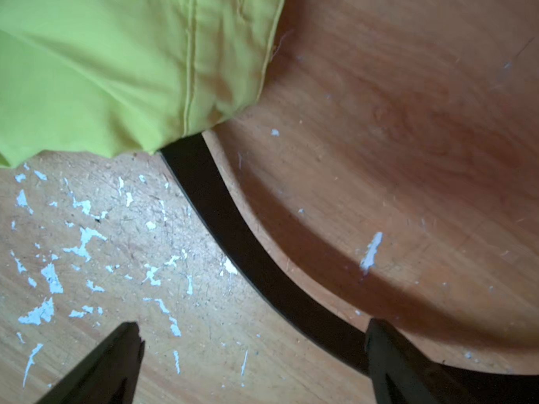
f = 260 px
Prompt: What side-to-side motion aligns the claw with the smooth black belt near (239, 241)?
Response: 10 mm to the left.

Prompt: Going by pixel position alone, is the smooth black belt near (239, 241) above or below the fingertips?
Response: Above.

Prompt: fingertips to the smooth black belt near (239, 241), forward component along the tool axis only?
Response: 66 mm.

